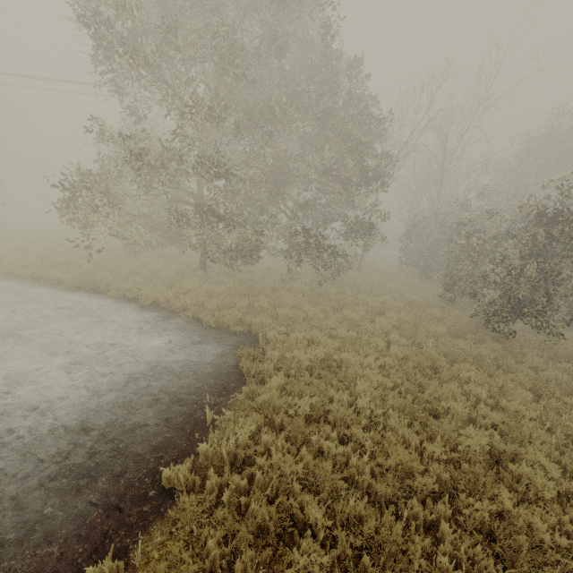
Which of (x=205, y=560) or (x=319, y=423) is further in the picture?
(x=319, y=423)

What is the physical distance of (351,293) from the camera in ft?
48.9

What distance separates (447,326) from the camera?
11.1 m

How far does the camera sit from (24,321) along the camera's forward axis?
9.02m

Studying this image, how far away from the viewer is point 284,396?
592 cm

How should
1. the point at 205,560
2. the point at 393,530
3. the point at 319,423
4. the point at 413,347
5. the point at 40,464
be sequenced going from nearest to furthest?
1. the point at 205,560
2. the point at 393,530
3. the point at 40,464
4. the point at 319,423
5. the point at 413,347

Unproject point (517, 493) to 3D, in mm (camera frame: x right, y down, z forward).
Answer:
(3483, 3131, 4328)

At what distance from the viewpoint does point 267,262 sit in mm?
20750

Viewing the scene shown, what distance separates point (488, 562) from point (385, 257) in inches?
1375

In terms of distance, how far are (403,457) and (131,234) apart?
37.7 feet

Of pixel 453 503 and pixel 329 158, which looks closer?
pixel 453 503

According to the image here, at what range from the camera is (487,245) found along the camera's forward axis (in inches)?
502

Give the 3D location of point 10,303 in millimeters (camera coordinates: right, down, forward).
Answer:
(-9957, 597, 10328)

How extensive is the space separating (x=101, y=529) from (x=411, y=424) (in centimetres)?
536

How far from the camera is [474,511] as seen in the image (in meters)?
3.88

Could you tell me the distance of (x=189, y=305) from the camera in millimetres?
10836

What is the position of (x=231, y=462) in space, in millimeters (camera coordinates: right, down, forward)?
(-875, 2794, 4551)

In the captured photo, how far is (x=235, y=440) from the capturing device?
4547mm

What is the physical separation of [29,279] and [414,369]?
1565 centimetres

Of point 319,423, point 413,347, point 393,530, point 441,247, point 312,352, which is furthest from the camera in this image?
point 441,247

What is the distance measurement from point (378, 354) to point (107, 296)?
406 inches

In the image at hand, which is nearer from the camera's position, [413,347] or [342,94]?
[413,347]
